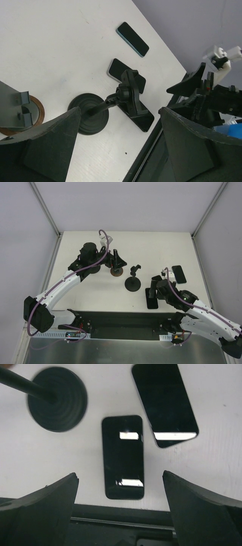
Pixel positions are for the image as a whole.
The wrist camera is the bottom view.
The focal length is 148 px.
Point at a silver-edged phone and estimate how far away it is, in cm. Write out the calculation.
Location: (164, 404)
Edges: (144, 408), (187, 393)
Size in the image = sqrt((187 - 144)^2 + (408 - 393)^2) = 46 px
True size: about 7.0 cm
Distance = focal length * true size / size in the image = 148 * 7.0 / 46 = 22.5 cm
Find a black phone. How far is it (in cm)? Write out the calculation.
Location: (122, 457)
Edges: (121, 416), (125, 499)
Size in the image = sqrt((125 - 121)^2 + (499 - 416)^2) = 83 px
True size: about 14.6 cm
Distance = focal length * true size / size in the image = 148 * 14.6 / 83 = 26.0 cm
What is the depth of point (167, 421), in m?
0.238
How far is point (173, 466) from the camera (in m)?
0.250
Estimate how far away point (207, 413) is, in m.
0.233
